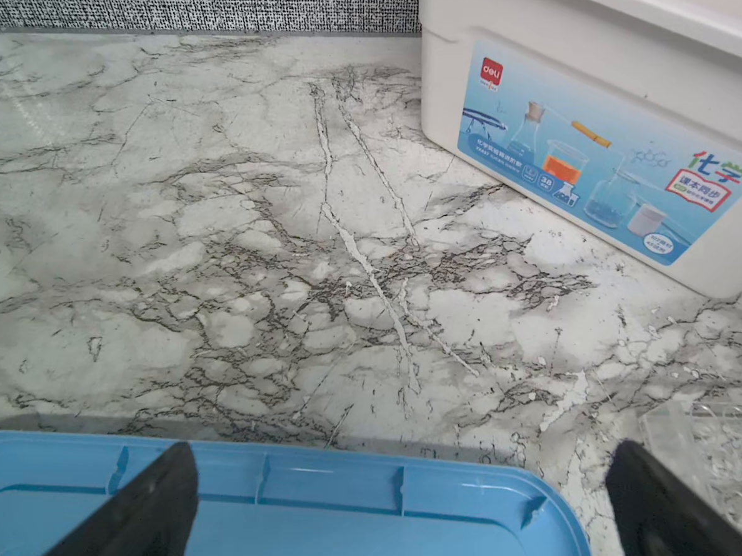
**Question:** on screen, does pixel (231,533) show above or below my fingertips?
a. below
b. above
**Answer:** a

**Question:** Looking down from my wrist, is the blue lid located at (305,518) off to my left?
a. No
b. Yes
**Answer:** b

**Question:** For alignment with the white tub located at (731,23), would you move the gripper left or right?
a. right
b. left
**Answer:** a

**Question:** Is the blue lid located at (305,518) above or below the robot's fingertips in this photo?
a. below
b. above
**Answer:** a

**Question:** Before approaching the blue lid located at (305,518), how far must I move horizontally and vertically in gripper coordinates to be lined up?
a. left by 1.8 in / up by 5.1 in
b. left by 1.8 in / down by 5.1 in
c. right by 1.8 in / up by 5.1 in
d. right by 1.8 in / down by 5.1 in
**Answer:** b

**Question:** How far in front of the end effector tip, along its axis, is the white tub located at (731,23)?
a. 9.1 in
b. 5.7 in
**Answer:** b

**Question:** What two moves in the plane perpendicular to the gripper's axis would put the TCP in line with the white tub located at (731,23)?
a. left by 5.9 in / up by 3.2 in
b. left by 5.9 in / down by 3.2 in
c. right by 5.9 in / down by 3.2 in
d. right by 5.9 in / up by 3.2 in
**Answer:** d

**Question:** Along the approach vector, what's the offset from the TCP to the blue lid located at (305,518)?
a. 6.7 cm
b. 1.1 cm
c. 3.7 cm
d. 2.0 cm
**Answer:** a

